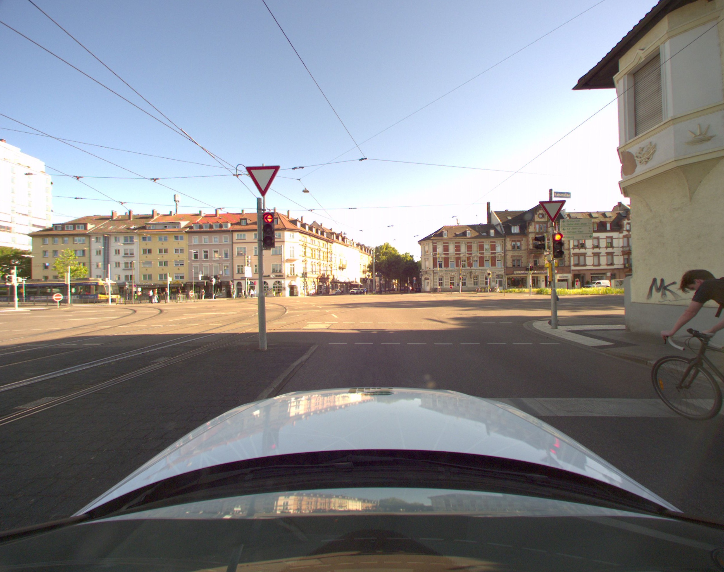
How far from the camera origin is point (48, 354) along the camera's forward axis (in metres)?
6.16

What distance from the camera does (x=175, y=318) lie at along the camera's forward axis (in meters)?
13.3

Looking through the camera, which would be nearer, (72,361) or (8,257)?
(72,361)

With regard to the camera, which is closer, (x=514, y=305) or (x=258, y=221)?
(x=258, y=221)

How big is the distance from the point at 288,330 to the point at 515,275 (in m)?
59.2

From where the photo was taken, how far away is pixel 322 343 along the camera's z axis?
704cm

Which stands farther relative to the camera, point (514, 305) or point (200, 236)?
point (200, 236)

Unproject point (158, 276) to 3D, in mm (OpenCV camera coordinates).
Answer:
(-45269, -1685, 58756)

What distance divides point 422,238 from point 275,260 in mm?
32386

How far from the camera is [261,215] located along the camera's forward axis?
6.40m

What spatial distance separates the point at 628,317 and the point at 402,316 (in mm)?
7817

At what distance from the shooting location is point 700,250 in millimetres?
5977

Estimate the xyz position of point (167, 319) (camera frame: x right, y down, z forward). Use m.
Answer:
(-9.68, 1.68, 13.16)

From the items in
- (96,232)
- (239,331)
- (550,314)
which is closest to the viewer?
(239,331)

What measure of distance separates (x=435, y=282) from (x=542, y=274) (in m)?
22.1

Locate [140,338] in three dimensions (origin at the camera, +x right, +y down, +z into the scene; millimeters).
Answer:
(-6805, 1608, 8142)

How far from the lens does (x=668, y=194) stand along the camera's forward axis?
6501 millimetres

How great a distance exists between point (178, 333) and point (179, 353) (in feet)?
11.8

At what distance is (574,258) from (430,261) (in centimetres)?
3021

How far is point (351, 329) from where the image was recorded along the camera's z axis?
9.11 m

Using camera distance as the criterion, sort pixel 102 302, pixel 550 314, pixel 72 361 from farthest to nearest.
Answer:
pixel 102 302
pixel 550 314
pixel 72 361

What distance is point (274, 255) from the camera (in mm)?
58098

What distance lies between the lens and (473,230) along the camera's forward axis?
5990 cm
